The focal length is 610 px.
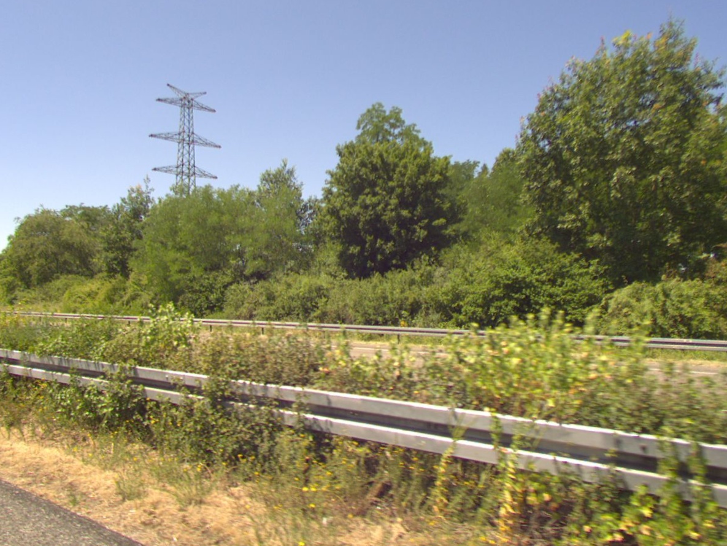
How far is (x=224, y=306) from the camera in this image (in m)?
37.7

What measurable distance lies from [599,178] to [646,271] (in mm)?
5859

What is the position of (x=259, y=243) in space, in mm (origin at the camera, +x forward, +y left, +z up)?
(36437, 6315, 1741)

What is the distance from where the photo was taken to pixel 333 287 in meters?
33.0

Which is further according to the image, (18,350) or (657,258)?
(657,258)

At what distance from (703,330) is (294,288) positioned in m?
19.1

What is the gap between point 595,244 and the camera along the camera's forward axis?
2548cm

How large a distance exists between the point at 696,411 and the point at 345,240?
3112 centimetres

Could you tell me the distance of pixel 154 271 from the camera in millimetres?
39340

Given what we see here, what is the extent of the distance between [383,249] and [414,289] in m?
3.81

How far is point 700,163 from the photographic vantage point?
75.6 feet

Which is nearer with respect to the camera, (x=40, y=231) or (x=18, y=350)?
(x=18, y=350)

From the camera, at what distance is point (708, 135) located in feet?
82.3

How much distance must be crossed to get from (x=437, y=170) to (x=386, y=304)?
25.9 ft

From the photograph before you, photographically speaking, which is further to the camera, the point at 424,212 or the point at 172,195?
the point at 172,195

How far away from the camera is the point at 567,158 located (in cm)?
2761

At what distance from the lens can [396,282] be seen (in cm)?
3129

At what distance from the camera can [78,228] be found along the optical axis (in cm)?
6330

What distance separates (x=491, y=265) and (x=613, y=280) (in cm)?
506

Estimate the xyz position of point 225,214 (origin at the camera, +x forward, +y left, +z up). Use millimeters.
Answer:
(42223, 9711, 4004)

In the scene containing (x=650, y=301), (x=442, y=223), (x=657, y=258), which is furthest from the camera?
(x=442, y=223)

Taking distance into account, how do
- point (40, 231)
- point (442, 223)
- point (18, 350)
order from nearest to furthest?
point (18, 350)
point (442, 223)
point (40, 231)

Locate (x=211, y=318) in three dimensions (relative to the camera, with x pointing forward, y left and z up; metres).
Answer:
(37.83, 9.62, -2.77)
